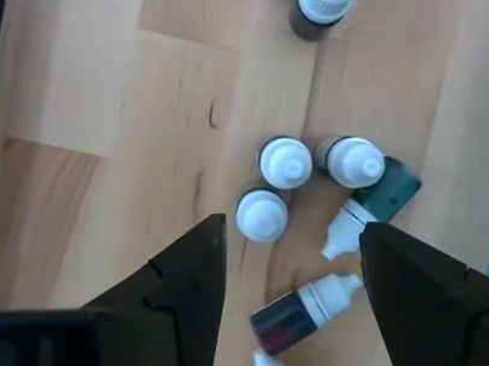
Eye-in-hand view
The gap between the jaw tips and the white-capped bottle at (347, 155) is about 3 cm.
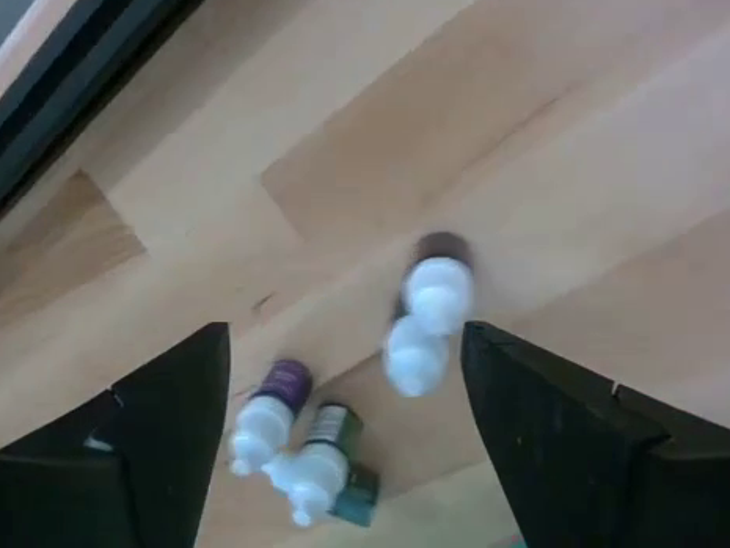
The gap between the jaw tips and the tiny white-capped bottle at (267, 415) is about 7 cm.
